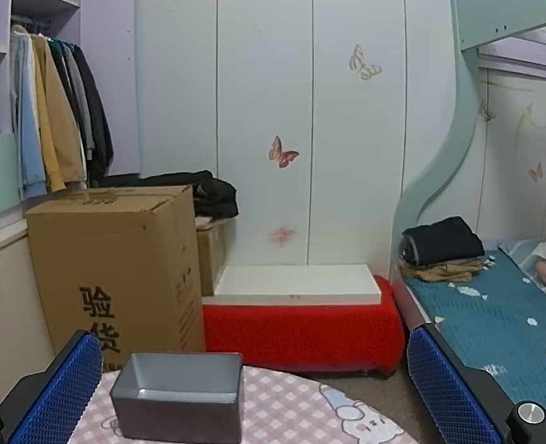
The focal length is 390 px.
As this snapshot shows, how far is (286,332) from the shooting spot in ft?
4.722

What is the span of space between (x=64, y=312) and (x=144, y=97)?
976mm

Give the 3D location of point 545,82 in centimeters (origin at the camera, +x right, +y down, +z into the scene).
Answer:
(130.1, -65.9, 144.4)

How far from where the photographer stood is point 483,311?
46.59 inches

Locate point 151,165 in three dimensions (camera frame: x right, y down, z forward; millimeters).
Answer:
(-534, -251, 1662)

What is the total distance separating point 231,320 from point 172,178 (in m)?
0.579

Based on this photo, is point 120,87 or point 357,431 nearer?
point 357,431

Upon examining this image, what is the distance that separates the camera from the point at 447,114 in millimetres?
1541

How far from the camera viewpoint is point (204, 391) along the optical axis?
47.5cm

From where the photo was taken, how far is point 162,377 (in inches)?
18.38

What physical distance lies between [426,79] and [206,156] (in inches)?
39.65

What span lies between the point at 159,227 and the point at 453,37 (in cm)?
143.8

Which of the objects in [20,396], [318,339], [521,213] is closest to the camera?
[20,396]

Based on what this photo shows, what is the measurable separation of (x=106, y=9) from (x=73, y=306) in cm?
123.5

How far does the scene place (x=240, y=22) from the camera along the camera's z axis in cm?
148.9

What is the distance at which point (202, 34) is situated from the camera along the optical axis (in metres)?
1.507

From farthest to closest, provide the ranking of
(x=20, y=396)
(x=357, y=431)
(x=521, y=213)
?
(x=521, y=213), (x=357, y=431), (x=20, y=396)

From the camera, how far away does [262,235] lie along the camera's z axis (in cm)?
173.5

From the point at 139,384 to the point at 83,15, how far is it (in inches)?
62.37

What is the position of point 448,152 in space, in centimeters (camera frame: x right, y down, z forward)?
(76.3, -30.2, 156.4)

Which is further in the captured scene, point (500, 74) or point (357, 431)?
point (500, 74)

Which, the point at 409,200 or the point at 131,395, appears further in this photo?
the point at 409,200

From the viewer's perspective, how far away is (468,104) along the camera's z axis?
1.498 m
